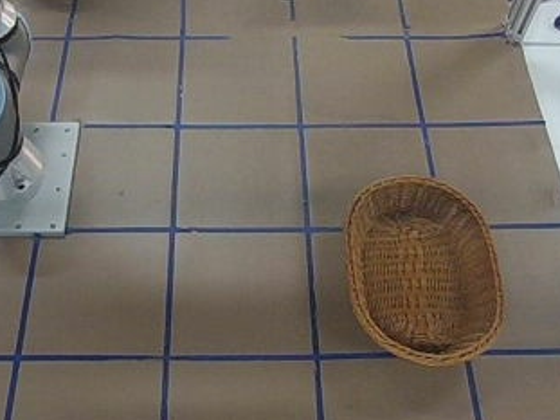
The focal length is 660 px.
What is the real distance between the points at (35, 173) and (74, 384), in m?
0.399
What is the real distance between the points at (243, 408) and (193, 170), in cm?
46.9
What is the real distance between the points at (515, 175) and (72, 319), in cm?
84.7
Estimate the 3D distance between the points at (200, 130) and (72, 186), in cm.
27.1
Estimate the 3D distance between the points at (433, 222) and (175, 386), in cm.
53.0
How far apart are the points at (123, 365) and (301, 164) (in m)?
0.505
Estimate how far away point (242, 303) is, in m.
1.114
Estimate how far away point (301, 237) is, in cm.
117.4
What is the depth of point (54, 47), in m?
1.408
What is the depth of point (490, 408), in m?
1.021
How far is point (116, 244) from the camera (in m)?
1.173
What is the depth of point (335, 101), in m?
1.338
